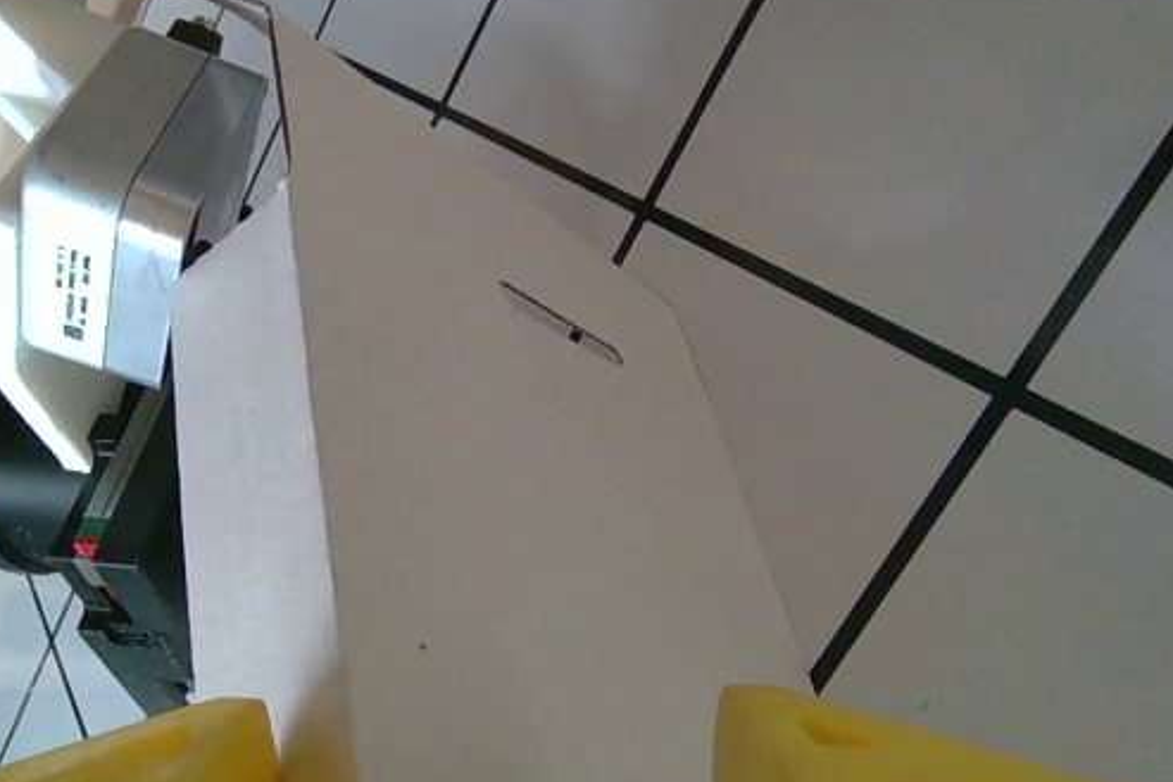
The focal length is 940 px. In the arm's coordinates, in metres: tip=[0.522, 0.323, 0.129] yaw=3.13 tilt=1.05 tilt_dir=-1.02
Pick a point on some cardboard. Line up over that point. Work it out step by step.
Cardboard: at (474, 555)
Where the gripper would land: (491, 739)
Offset right in the picture ≈ -0.012 m
Offset up in the picture ≈ 0.021 m
Picture right, in the arm's axes = (cos(yaw), sin(yaw)) = (cos(3.13), sin(3.13)) = (-1.000, 0.012)
Picture up, in the arm's axes = (-sin(yaw), cos(yaw)) = (-0.012, -1.000)
Move = offset right × picture right + offset up × picture up = -0.012 × (-1.000, 0.012) + 0.021 × (-0.012, -1.000) = (0.012, -0.021) m
New position = tip + move = (0.522, 0.323) + (0.012, -0.021) = (0.534, 0.302) m
Distance to move = √(0.012² + (-0.021)²) = 0.024 m
Already lined up (within 0.02 m)? 0.024 ≥ 0.02, so no
